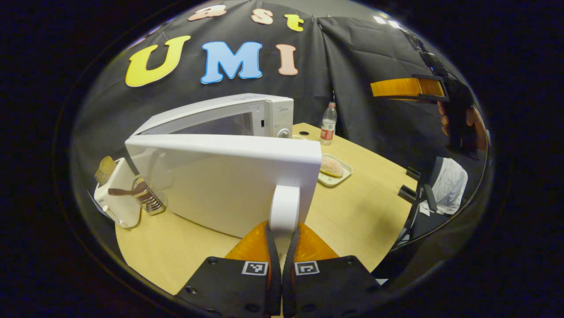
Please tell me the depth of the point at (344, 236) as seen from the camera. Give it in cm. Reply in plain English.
Looks like 27.3 centimetres.
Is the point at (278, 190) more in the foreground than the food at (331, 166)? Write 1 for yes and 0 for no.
1
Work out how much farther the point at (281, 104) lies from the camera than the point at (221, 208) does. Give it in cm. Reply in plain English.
The point at (281, 104) sits 16.1 centimetres further back.
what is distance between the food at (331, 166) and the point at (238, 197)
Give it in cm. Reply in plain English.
The distance is about 37.2 centimetres.
